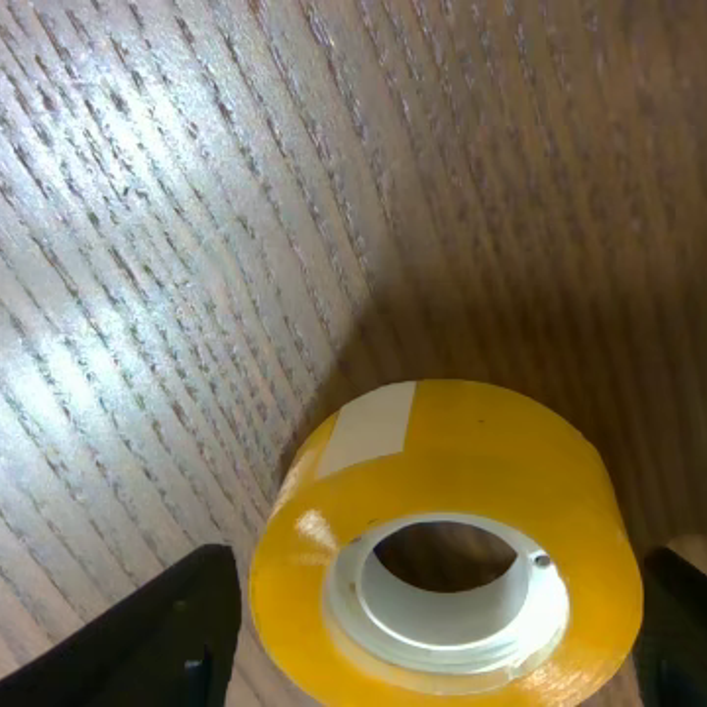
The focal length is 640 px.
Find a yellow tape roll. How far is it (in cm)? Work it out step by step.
Position in the image: (444, 450)
Opposite edges: (260, 543), (627, 543)
Size in pixels = 627 - 260 = 367 px
Physical size ~ 4.7 cm
Depth = focal length * physical size / size in pixels = 640 * 4.7 / 367 = 8.2 cm
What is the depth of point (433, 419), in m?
0.084
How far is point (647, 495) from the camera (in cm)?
10.2
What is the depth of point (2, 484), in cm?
10.4
